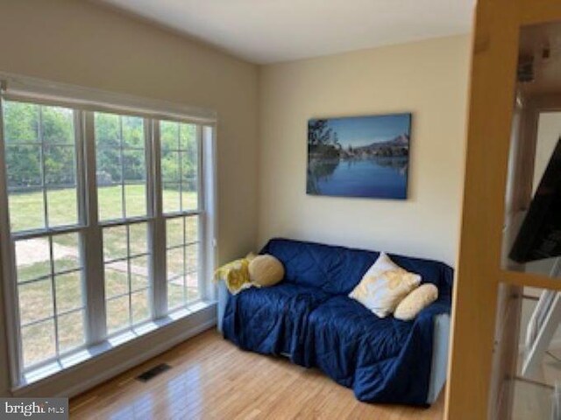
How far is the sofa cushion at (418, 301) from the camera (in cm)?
260.4
